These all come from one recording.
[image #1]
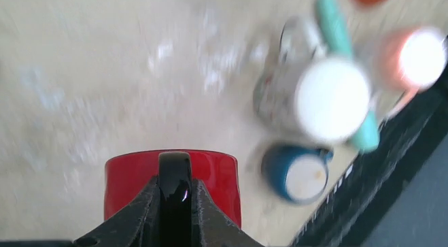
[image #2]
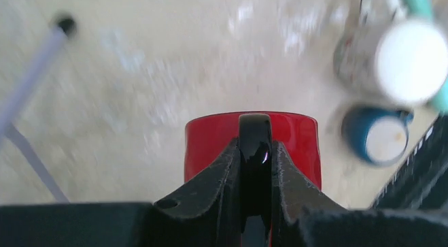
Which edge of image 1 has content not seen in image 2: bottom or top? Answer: top
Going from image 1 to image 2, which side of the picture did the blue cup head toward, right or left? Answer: right
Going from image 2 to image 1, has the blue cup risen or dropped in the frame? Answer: dropped
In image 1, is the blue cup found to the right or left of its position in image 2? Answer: left
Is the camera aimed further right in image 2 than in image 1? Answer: no
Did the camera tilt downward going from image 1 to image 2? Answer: yes
